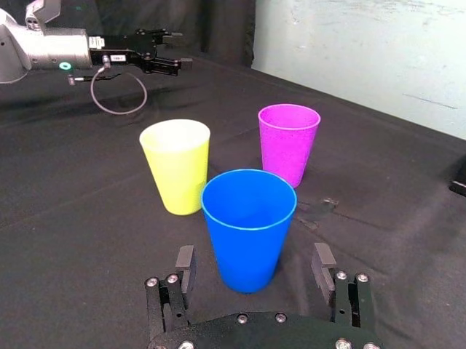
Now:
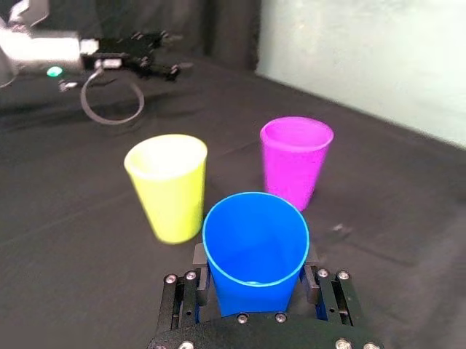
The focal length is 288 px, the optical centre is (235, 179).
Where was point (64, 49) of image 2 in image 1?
[74, 46]
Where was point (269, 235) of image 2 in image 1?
[266, 197]
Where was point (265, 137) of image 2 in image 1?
[261, 120]
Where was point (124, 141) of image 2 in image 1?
[129, 131]
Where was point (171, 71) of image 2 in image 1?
[173, 65]
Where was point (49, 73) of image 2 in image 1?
[61, 66]
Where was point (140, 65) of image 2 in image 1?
[144, 59]
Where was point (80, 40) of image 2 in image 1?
[87, 37]
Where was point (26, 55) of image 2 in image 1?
[39, 51]
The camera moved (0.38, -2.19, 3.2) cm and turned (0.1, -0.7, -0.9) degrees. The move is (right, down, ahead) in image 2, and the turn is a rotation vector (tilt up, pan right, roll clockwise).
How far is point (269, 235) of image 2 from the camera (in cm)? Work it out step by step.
Same point in image 1: (266, 197)
Lens distortion: small
With the camera's turn undone = (266, 197) rotated by (-0.1, 0.7, 0.9) degrees = (269, 198)
Disparity in y = 198 - 235 = -37 px
Pixels from centre = 198 - 179 = 19 px
Depth = (focal length · move down - pixels from centre · move ahead) / disparity = (288 · (-2.19) - 19 · 3.2) / (-37) = (-630.72 - 60.8) / (-37) = -691.52 / (-37) = 18.7 cm
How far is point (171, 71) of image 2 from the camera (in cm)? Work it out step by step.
Same point in image 1: (173, 65)
Lens distortion: small
With the camera's turn undone = (173, 65) rotated by (-0.1, 0.7, 0.9) degrees = (178, 65)
Disparity in x = 178 - 171 = 7 px, too small to triangulate
Depth ≈ 40.6 cm
